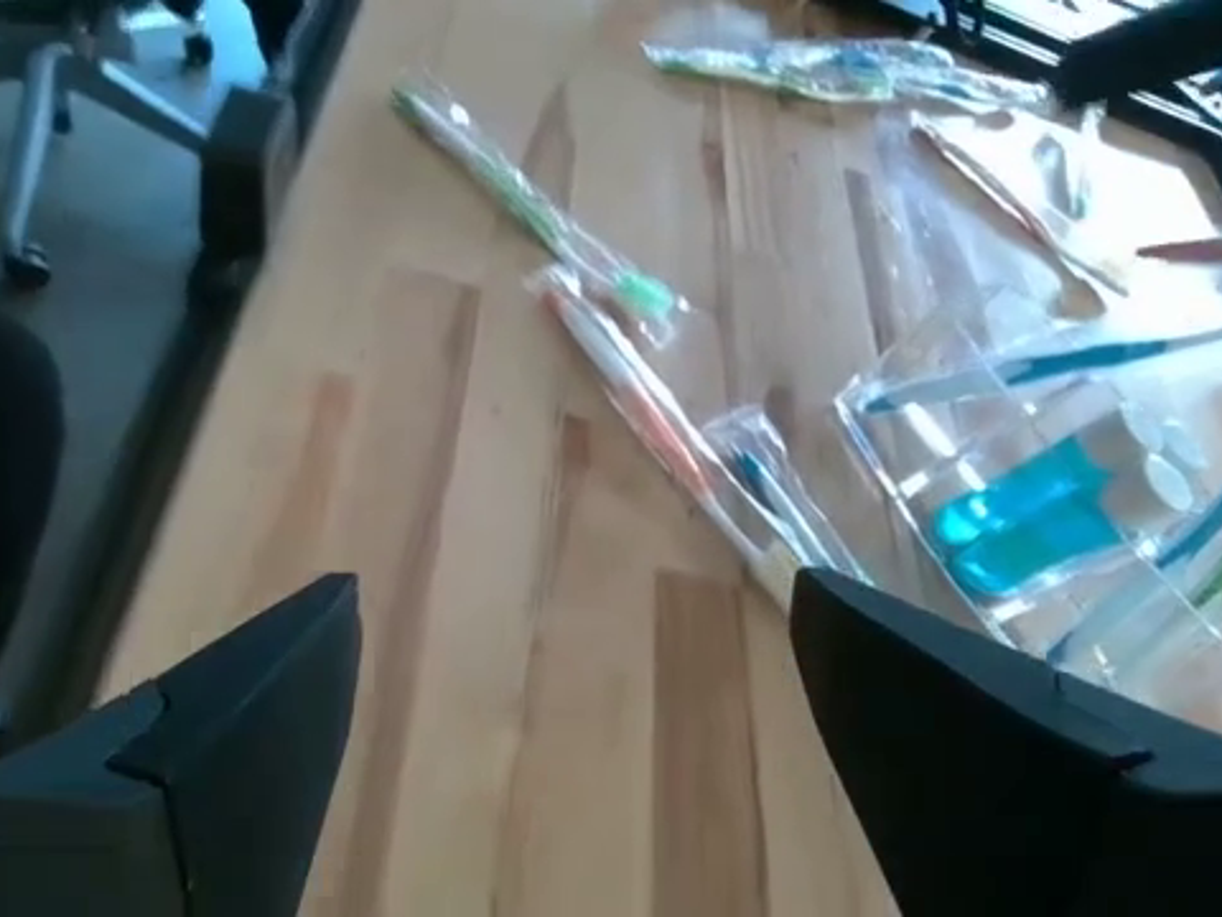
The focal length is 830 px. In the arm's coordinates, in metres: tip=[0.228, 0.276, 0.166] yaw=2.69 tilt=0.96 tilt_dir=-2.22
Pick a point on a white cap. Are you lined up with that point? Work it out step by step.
White cap: at (1149, 492)
Going straight down, the gripper lands at: (400, 815)
Offset right in the image ≈ 0.266 m
Offset up in the image ≈ 0.112 m
Image right, in the arm's axes = (cos(yaw), sin(yaw)) = (cos(2.69), sin(2.69)) = (-0.900, 0.436)
Image up, in the arm's axes = (-sin(yaw), cos(yaw)) = (-0.436, -0.900)
Move = offset right × image right + offset up × image up = 0.266 × (-0.900, 0.436) + 0.112 × (-0.436, -0.900) = (-0.288, 0.015) m
Goal = tip + move = (0.228, 0.276) + (-0.288, 0.015) = (-0.060, 0.291) m
Length of the move = √((-0.288)² + 0.015²) = 0.288 m
Lined up (within 0.02 m)? 0.288 ≥ 0.02, so no
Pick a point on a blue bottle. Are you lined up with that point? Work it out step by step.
Blue bottle: at (1070, 469)
Going straight down, the gripper lands at: (400, 815)
Offset right in the image ≈ 0.255 m
Offset up in the image ≈ 0.132 m
Image right, in the arm's axes = (cos(yaw), sin(yaw)) = (cos(2.69), sin(2.69)) = (-0.900, 0.436)
Image up, in the arm's axes = (-sin(yaw), cos(yaw)) = (-0.436, -0.900)
Move = offset right × image right + offset up × image up = 0.255 × (-0.900, 0.436) + 0.132 × (-0.436, -0.900) = (-0.287, -0.008) m
Goal = tip + move = (0.228, 0.276) + (-0.287, -0.008) = (-0.059, 0.268) m
Length of the move = √((-0.287)² + (-0.008)²) = 0.287 m
Lined up (within 0.02 m)? 0.287 ≥ 0.02, so no
